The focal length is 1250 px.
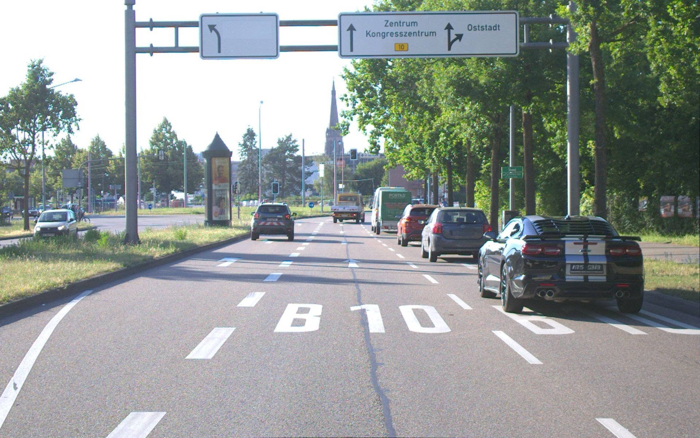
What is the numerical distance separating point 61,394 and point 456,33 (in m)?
26.2

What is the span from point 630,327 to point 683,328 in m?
0.64

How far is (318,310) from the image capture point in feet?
56.1

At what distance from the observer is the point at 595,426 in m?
8.48

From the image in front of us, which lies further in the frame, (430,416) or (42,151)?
(42,151)

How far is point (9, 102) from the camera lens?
76.8 m

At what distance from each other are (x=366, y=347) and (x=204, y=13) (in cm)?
2296

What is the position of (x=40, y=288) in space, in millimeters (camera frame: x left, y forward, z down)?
(4367, 17755, 1050)

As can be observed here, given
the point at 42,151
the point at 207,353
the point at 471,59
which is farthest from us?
the point at 42,151

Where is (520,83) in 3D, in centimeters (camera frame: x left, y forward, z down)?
(-510, 3685, -385)

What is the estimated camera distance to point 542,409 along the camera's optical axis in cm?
923

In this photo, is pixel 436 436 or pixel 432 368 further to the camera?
pixel 432 368

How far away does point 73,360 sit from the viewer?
1167 centimetres

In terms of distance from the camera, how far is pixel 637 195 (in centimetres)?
5313

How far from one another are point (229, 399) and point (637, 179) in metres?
45.6

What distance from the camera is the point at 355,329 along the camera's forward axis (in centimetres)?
1465

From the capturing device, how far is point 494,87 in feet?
121

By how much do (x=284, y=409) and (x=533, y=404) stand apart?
1.90 m

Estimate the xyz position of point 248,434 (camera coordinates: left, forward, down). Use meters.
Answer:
(0.64, 8.11, 1.41)

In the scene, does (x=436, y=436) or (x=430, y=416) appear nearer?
(x=436, y=436)

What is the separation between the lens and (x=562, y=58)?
36.2 m

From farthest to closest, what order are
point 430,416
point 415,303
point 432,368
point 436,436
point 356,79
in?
point 356,79 > point 415,303 > point 432,368 > point 430,416 > point 436,436

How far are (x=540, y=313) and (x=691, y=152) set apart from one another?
2952 centimetres
